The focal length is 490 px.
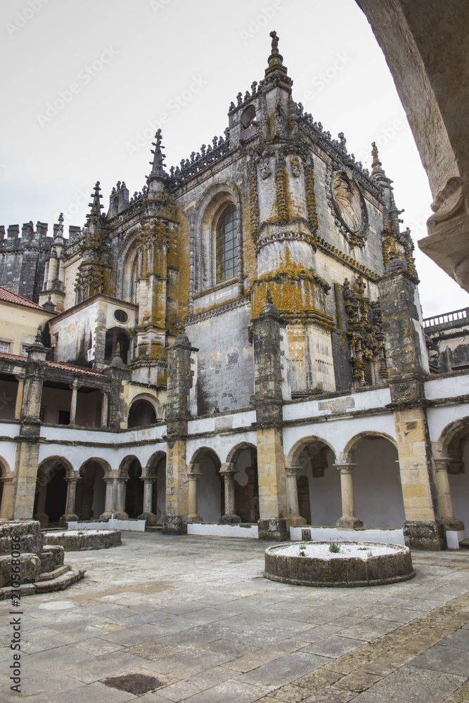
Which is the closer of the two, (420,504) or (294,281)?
(420,504)

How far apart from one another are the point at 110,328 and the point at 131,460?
24.3ft

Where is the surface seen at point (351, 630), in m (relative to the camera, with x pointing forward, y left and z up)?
(4.95, -1.19, -2.84)

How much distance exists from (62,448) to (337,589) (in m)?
16.2

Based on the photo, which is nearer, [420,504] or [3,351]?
[420,504]

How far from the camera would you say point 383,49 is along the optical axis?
6.99ft

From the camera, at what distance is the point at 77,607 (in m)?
6.34

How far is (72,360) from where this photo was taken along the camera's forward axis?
26.7m

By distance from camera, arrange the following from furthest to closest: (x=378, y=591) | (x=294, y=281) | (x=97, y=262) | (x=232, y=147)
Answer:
(x=97, y=262), (x=232, y=147), (x=294, y=281), (x=378, y=591)

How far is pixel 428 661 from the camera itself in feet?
13.1

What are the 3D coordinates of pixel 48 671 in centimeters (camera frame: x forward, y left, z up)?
(404, 154, -265)

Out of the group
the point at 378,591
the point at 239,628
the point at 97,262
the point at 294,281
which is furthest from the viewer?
the point at 97,262

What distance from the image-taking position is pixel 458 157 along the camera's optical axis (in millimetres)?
1955

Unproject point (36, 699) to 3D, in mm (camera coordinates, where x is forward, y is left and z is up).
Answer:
(3453, 1405, -2464)

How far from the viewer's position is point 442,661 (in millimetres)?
3982

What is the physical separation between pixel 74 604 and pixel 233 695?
12.6 ft

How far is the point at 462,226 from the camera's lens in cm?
207

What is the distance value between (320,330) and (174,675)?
16.4 m

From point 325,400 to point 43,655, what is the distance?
435 inches

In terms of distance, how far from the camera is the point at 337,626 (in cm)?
511

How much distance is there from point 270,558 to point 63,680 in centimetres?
483

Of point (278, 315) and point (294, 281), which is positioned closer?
point (278, 315)

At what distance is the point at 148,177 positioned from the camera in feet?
91.5
